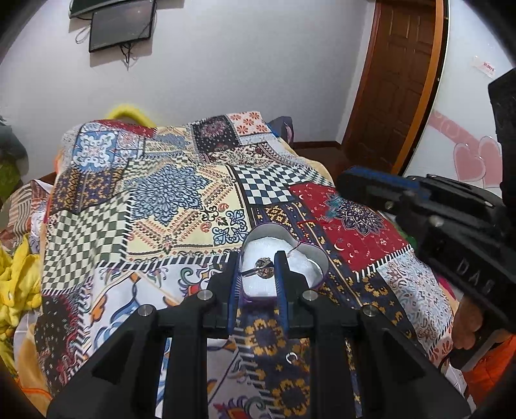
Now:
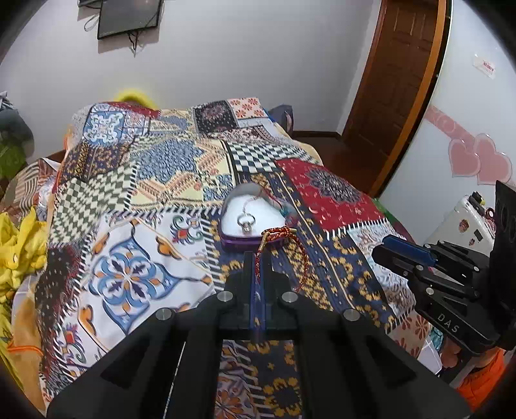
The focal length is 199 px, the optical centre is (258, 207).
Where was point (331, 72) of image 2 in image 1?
[329, 80]
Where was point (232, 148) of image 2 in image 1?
[241, 175]
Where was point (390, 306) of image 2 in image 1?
[420, 342]
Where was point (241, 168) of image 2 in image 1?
[253, 200]
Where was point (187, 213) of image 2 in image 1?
[196, 263]
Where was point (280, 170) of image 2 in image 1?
[297, 199]
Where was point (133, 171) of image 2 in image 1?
[127, 209]
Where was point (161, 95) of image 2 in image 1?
[156, 110]
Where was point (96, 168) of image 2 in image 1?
[88, 197]
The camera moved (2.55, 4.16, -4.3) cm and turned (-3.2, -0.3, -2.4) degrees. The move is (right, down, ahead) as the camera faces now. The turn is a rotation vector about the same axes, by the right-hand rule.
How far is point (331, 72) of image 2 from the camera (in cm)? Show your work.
Match in image 1: (329, 80)
Lens distortion: too large to triangulate
Depth by eye ~ 146.0 cm
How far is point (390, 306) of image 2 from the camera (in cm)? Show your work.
Match in image 1: (420, 342)
Lens distortion: too large to triangulate
Depth by eye ~ 18.8 cm
